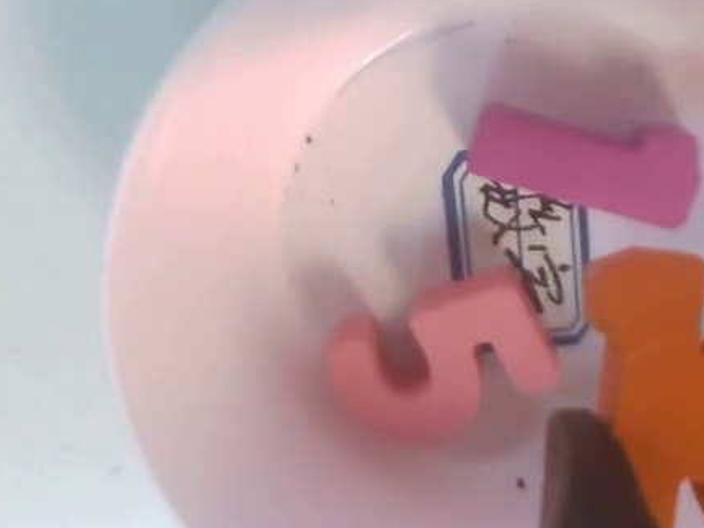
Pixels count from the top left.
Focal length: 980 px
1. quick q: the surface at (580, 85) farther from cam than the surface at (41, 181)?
No.
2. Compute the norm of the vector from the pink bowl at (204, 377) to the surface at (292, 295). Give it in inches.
Roughly 1.2 inches.
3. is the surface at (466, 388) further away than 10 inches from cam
No.
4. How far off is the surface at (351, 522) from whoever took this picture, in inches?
Roughly 6.9 inches.
